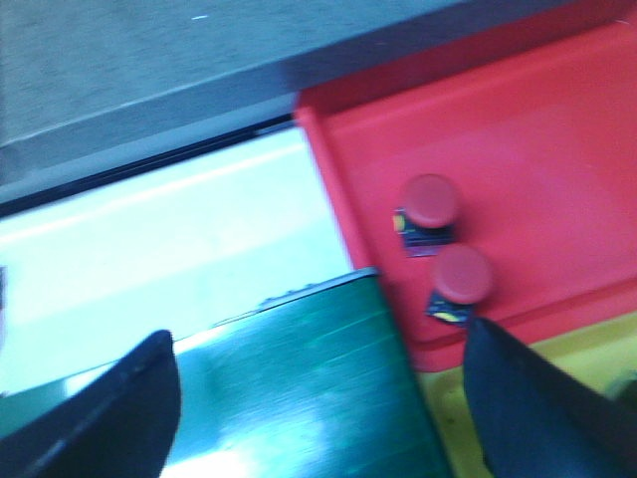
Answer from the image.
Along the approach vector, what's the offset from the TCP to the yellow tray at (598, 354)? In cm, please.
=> ~19.1 cm.
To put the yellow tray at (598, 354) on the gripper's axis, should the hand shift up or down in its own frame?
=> Down.
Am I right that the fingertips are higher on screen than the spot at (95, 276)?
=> No.
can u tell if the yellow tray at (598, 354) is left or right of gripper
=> Right.
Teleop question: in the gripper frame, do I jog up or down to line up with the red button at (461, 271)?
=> Down.
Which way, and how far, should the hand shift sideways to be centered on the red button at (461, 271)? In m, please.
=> Right: 0.083 m.
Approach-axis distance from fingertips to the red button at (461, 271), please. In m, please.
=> ~0.169 m.
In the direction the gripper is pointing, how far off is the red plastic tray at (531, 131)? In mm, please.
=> ~313 mm.
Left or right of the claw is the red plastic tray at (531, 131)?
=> Right.
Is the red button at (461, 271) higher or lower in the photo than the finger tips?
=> Higher.
